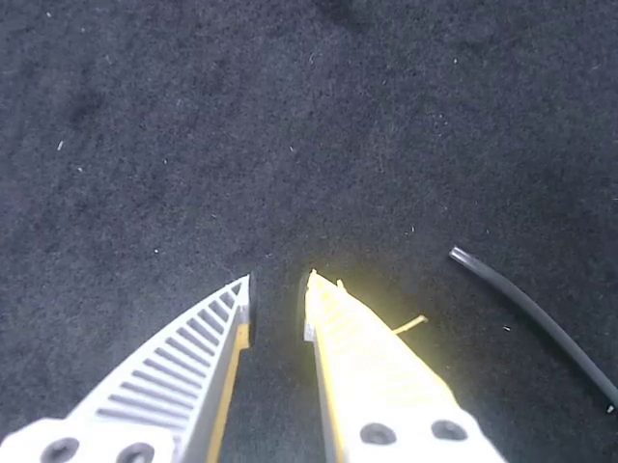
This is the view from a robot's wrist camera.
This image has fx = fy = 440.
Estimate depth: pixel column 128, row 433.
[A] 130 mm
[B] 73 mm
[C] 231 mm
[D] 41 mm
[B] 73 mm
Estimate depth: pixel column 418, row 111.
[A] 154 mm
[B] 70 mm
[A] 154 mm
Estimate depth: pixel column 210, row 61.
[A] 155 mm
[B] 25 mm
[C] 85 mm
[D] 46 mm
[A] 155 mm
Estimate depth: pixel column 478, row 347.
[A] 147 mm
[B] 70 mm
[A] 147 mm
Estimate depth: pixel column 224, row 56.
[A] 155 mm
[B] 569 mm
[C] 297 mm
[A] 155 mm
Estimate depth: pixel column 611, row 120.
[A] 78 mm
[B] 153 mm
[B] 153 mm
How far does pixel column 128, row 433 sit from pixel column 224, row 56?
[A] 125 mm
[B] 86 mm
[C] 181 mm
[A] 125 mm
